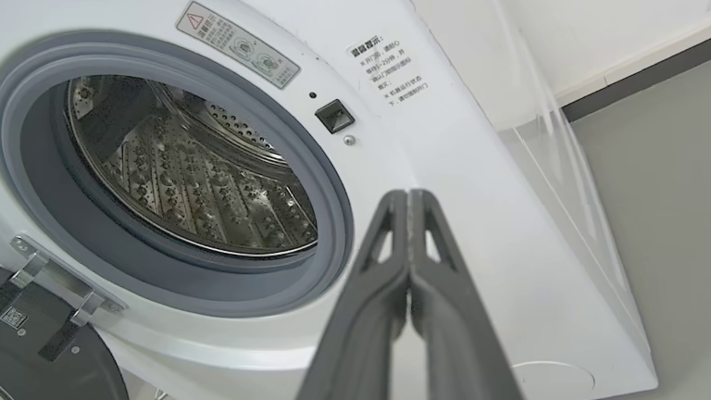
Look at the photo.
Q: Let me know the depth of the spot at [552, 317]. Give it in millimetres. Roughly is fine. Return JSON.
A: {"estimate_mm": 424}
Q: Between the spot at [532, 186] and the spot at [679, 234], which is at greater depth? Return JSON.
A: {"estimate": "spot at [679, 234]"}
Q: Which lies at a shorter distance from the camera: the spot at [496, 128] or the spot at [621, 308]? Return JSON.
A: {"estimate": "spot at [496, 128]"}
Q: What's the distance from my viewpoint to the spot at [610, 98]? Give it in millimetres. Roughly is fine. Return JSON.
A: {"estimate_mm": 867}
Q: I want to know how far the spot at [100, 175] is from the camera. Give it in millimetres. Roughly is fine. Return JSON.
A: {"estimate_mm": 566}
Q: Report the point-to-point distance between the spot at [496, 128] and the spot at [621, 308]. Give it in millimetres. Roughly is fine. Return JSON.
A: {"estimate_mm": 268}
Q: The spot at [679, 234] and the spot at [610, 98]: distance? Give it in millimetres. Roughly is fine. Return JSON.
A: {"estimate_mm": 374}
